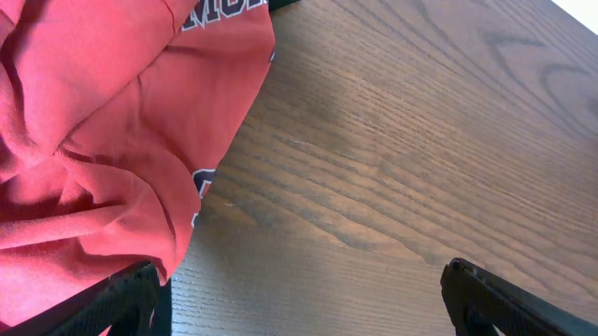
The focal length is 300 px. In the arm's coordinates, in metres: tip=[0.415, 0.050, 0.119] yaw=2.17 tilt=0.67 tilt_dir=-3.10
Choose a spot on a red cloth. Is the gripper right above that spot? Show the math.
Red cloth: at (129, 90)
Going straight down, the gripper lands at: (228, 232)
Gap right in the image ≈ -0.062 m
Gap up in the image ≈ 0.080 m
Image right, in the arm's axes = (cos(yaw), sin(yaw)) = (cos(2.17), sin(2.17)) = (-0.564, 0.826)
Image up, in the arm's axes = (-sin(yaw), cos(yaw)) = (-0.826, -0.564)
Move = gap right × image right + gap up × image up = -0.062 × (-0.564, 0.826) + 0.080 × (-0.826, -0.564) = (-0.031, -0.096) m
Goal = tip + move = (0.415, 0.050) + (-0.031, -0.096) = (0.384, -0.046) m
Distance to move = √((-0.031)² + (-0.096)²) = 0.101 m
Lined up (within 0.02 m)? 0.101 ≥ 0.02, so no
